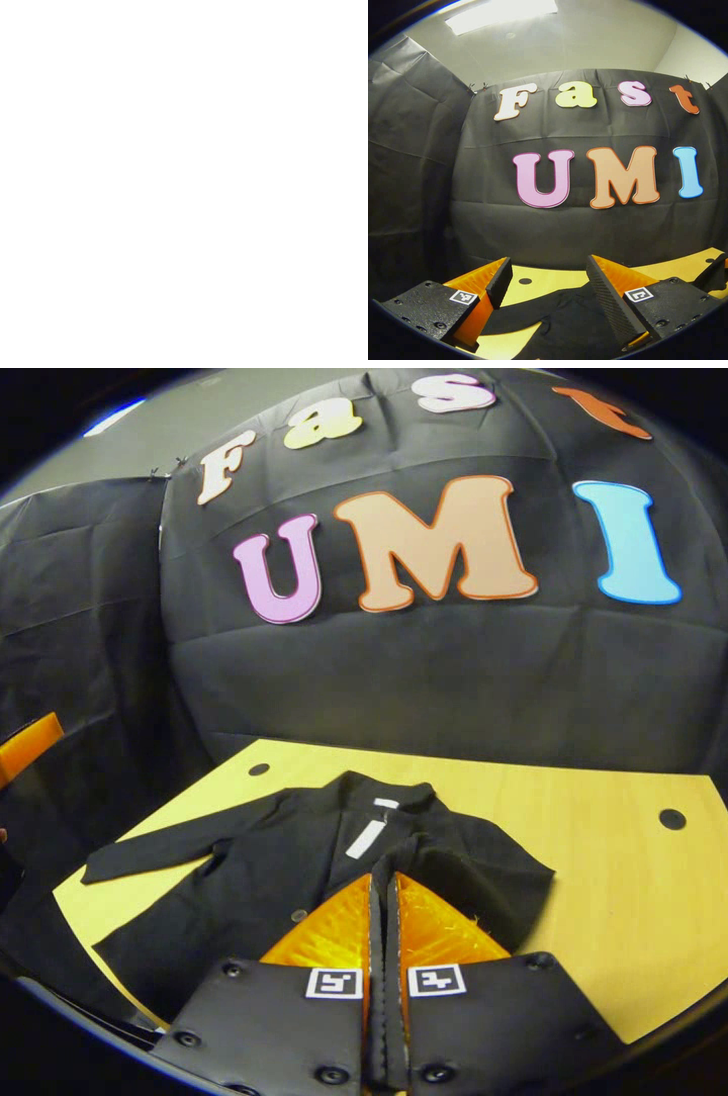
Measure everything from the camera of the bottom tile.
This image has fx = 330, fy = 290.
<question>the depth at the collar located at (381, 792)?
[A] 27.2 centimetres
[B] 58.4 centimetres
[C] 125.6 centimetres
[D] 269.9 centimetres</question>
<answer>B</answer>
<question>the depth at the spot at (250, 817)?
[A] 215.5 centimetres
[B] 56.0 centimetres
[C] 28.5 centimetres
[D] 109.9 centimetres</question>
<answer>B</answer>
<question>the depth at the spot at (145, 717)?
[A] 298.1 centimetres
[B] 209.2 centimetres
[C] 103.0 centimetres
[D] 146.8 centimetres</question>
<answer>C</answer>
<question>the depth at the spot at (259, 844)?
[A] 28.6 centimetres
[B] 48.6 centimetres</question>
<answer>B</answer>
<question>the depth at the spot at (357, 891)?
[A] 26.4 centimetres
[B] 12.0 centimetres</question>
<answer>B</answer>
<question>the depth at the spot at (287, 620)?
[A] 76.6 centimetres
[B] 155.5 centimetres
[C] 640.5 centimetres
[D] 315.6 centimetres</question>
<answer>A</answer>
